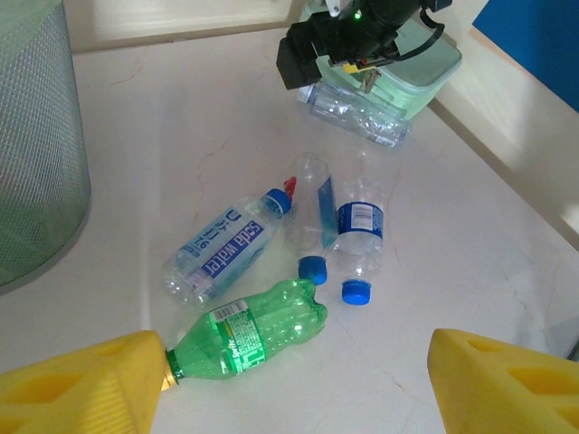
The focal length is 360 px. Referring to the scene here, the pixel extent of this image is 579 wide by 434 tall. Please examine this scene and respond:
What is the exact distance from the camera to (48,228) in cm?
30.0

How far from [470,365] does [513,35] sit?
0.720m

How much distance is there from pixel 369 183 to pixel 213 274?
228 millimetres

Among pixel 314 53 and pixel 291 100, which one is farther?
pixel 291 100

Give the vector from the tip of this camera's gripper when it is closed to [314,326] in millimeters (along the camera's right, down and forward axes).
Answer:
(21, 67, 235)

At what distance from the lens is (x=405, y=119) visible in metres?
0.560

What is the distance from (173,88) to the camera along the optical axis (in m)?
0.515

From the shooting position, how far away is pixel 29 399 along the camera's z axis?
65 mm

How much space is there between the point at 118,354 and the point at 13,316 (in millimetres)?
311

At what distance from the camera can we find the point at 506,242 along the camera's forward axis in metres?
0.541

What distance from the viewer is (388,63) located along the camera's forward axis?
17.32 inches

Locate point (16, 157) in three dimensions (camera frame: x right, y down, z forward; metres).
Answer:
(-0.176, -0.038, 0.227)

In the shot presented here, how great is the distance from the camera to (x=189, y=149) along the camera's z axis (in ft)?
1.516

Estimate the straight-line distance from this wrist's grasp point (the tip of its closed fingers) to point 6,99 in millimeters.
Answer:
213

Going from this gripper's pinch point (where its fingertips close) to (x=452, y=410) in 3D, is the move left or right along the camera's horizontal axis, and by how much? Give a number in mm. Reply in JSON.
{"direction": "right", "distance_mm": 36}

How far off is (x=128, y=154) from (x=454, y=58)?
56.7cm

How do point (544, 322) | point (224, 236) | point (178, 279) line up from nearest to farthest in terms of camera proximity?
1. point (178, 279)
2. point (224, 236)
3. point (544, 322)

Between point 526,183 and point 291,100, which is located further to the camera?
point 526,183

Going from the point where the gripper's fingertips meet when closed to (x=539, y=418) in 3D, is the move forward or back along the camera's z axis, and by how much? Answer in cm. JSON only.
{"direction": "back", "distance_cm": 3.9}

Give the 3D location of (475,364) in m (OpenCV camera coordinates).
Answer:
(0.038, 0.030, 0.072)

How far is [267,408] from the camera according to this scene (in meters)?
0.324

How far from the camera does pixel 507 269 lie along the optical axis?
511mm

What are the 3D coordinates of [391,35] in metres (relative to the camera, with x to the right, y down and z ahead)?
(0.106, -0.189, 0.369)

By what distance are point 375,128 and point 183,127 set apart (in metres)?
0.290

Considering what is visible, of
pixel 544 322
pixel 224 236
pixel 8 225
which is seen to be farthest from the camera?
pixel 544 322

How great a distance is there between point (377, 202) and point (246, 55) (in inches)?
14.20

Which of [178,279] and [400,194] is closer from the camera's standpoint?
[178,279]
